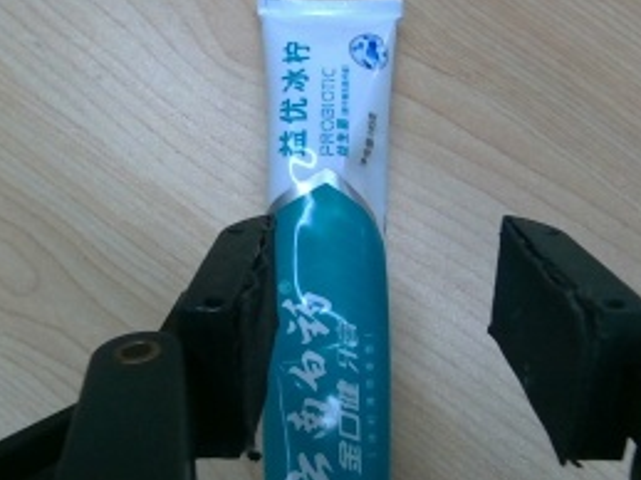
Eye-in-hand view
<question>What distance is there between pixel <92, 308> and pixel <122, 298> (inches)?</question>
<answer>0.4 inches.</answer>
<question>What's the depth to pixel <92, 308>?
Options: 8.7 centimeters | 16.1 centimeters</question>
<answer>16.1 centimeters</answer>
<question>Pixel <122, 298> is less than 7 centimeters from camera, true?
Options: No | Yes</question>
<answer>No</answer>
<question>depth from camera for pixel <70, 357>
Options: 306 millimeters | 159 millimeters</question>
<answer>159 millimeters</answer>
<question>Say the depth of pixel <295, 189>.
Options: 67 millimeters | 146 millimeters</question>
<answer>146 millimeters</answer>
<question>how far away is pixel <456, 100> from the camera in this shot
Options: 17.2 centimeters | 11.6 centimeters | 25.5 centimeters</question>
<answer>17.2 centimeters</answer>
